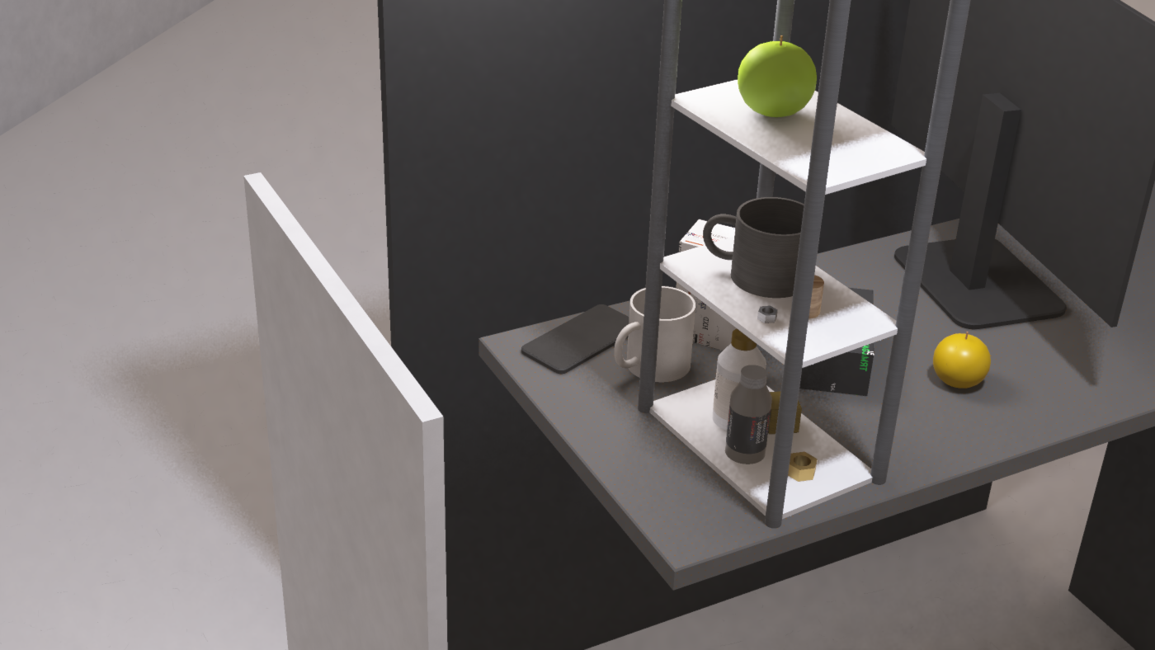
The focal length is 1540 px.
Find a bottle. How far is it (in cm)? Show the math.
Position in the image: (749, 416)
Edge pixels: (743, 464), (754, 365)
Size in pixels = √((754 - 743)² + (464 - 365)²) = 100 px
Real size ≈ 12.1 cm
Distance from the camera = focal length × real size / size in pixels = 1540 × 12.1 / 100 = 186.3 cm
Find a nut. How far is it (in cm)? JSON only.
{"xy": [767, 314], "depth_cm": 166.5}
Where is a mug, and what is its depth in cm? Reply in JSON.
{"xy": [669, 335], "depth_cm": 190.5}
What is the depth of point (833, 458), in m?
1.807
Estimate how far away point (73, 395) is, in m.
3.502
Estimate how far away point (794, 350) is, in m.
1.581
